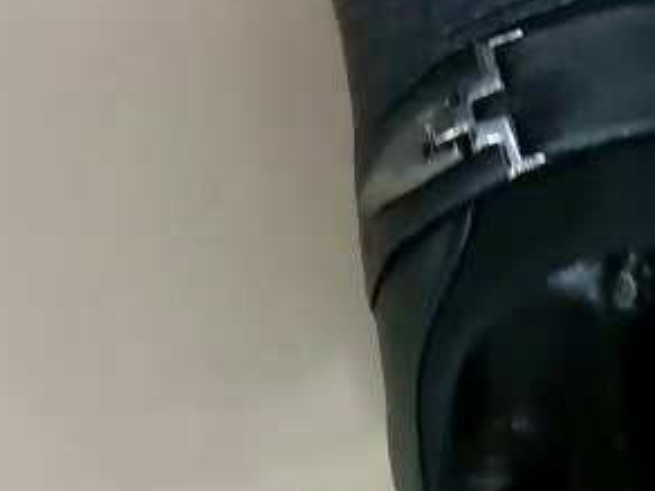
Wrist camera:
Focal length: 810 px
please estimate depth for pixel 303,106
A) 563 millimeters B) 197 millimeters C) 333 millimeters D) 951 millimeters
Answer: B
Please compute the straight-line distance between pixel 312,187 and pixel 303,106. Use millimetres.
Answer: 21 millimeters.
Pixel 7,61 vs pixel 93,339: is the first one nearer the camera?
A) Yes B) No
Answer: A
